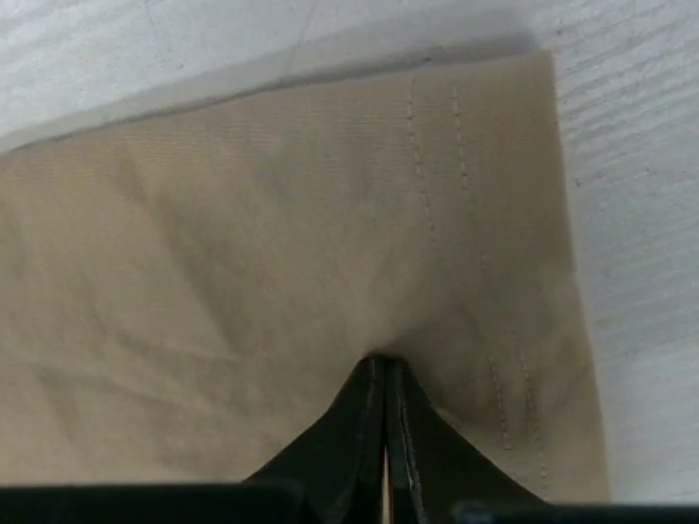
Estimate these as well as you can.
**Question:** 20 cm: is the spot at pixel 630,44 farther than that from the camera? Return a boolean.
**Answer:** False

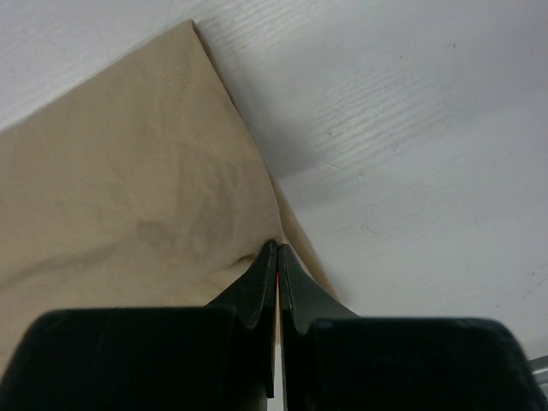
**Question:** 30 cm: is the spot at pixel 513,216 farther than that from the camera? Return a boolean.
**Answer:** False

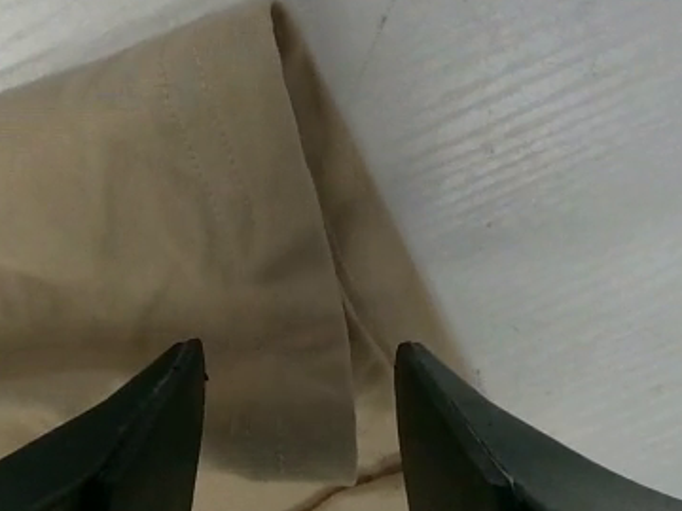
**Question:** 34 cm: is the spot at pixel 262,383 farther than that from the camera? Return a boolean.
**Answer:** False

